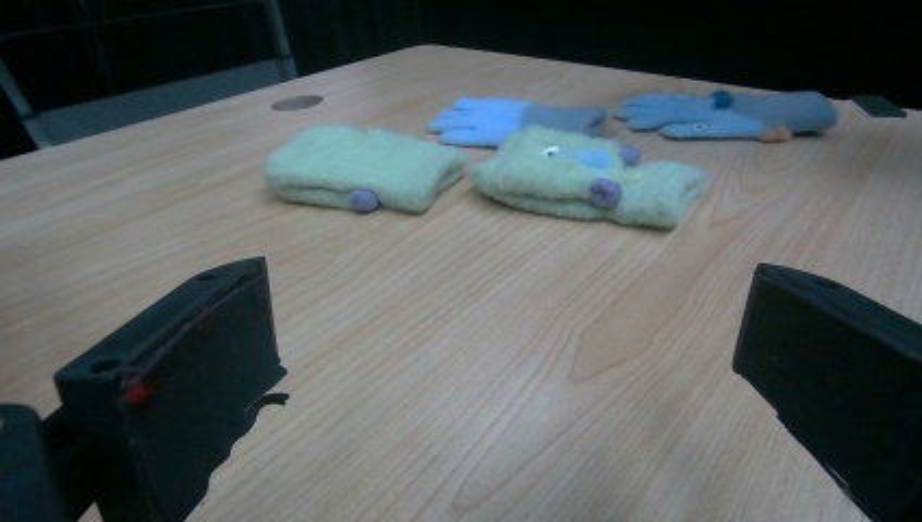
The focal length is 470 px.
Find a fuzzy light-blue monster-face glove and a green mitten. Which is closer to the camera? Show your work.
Fuzzy light-blue monster-face glove: pixel (690, 116), depth ≈ 33.1 cm
Green mitten: pixel (344, 168), depth ≈ 27.2 cm
Depths: 27.2 < 33.1
Answer: green mitten
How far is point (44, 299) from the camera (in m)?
0.220
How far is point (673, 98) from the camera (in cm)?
36.0
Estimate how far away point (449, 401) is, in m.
0.158
